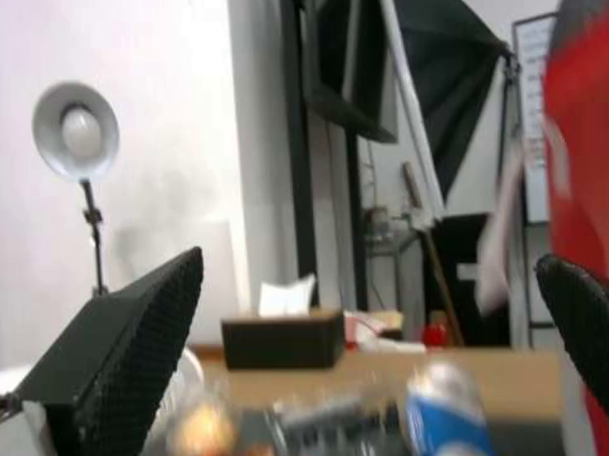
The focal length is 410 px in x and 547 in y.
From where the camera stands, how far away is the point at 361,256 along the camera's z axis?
148.1cm

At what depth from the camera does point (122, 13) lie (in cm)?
100.9

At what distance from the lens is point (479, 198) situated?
2.52m

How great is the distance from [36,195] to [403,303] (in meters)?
1.45

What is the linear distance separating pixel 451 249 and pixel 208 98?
6.790ft

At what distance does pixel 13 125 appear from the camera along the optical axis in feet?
3.86

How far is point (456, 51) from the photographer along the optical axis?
1.29 meters

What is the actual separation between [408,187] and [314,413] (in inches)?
89.54

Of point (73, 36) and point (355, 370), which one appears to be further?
point (73, 36)

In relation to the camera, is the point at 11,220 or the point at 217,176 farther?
the point at 11,220

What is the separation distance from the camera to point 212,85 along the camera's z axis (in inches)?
36.38

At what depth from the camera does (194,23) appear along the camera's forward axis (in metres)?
0.93

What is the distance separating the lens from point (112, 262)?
42.18 inches

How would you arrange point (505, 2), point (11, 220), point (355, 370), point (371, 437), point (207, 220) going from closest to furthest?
point (371, 437) → point (355, 370) → point (207, 220) → point (11, 220) → point (505, 2)

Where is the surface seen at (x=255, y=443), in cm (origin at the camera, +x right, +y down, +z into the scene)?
(-6.3, 20.9, 52.5)

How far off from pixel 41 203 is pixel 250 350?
74.4cm

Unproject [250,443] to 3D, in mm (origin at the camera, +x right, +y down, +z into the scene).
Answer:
(-69, 210, 526)

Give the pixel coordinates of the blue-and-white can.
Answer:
(445,448)
